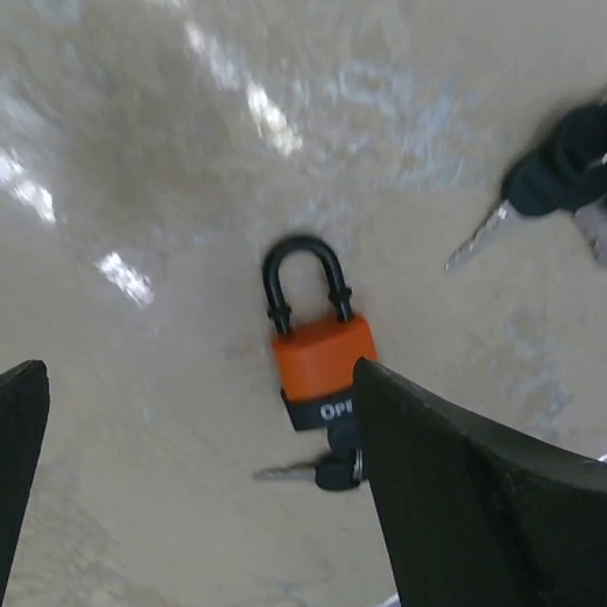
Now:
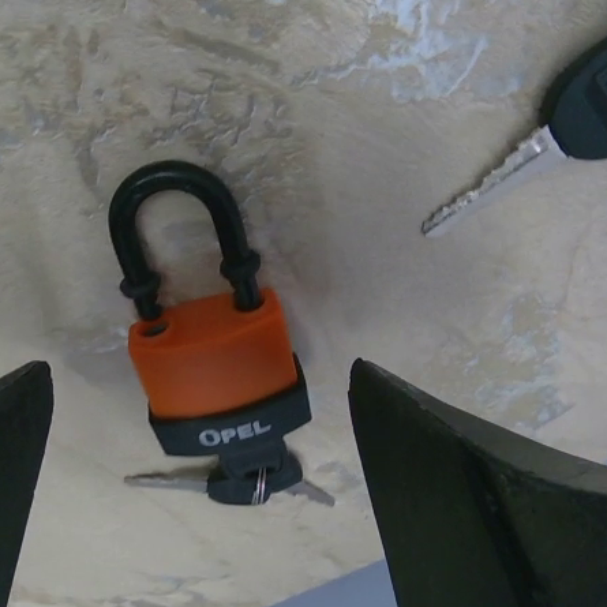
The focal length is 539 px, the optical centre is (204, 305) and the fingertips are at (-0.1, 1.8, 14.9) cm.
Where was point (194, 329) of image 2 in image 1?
[313, 337]
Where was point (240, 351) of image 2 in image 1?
[342, 349]
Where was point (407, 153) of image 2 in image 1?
[430, 224]
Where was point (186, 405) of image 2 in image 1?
[309, 389]
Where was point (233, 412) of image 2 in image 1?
[339, 393]
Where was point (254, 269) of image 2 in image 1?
[348, 296]
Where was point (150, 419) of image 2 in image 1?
[285, 402]
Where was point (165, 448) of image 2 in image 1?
[295, 425]
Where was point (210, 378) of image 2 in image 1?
[324, 368]
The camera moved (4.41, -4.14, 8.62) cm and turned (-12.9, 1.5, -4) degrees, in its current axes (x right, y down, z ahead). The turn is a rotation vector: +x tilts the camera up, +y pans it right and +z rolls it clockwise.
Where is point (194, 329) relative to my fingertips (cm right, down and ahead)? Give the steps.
Match in image 1: (313, 337)
Lens distortion: small
Corrected for the turn = (313, 337) rotated by (12.9, -1.5, 4) degrees = (301, 222)
Disparity in x = 301 - 194 = 107 px
Pixels from centre = 301 - 204 = 97 px
Depth = (focal length · move right - pixels from centre · move ahead) / disparity = (539 · 4.41 - 97 · 8.62) / 107 = (2376.99 - 836.14) / 107 = 1540.85 / 107 = 14.4 cm
Right of the camera = (x - centre x) · depth / focal length = (194 - 204) · 14.4 / 539 = -0.3 cm
Down from the camera = (y - centre y) · depth / focal length = (329 - 305) · 14.4 / 539 = 0.6 cm
Offset = (right, down, depth) - fingertips = (-0.3, 0.6, 14.4) - (-0.1, 1.8, 14.9) = (-0.2, -1.2, -0.5) cm
Between the fingers? maybe
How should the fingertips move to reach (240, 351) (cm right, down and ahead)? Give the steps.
Match in image 1: (342, 349)
Lens distortion: small
Corrected for the turn = (342, 349) rotated by (12.9, -1.5, 4) degrees = (329, 236)
Disparity in y = 236 - 351 = -115 px
Pixels from centre = 236 - 305 = -69 px
Depth = (focal length · move down - pixels from centre · move ahead) / disparity = (539 · (-4.14) - (-69) · 8.62) / (-115) = (-2231.46 - (-594.78)) / (-115) = -1636.68 / (-115) = 14.2 cm
Right of the camera = (x - centre x) · depth / focal length = (240 - 204) · 14.2 / 539 = 0.9 cm
Down from the camera = (y - centre y) · depth / focal length = (351 - 305) · 14.2 / 539 = 1.2 cm
Offset = (right, down, depth) - fingertips = (0.9, 1.2, 14.2) - (-0.1, 1.8, 14.9) = (1.0, -0.6, -0.7) cm
Between the fingers? yes
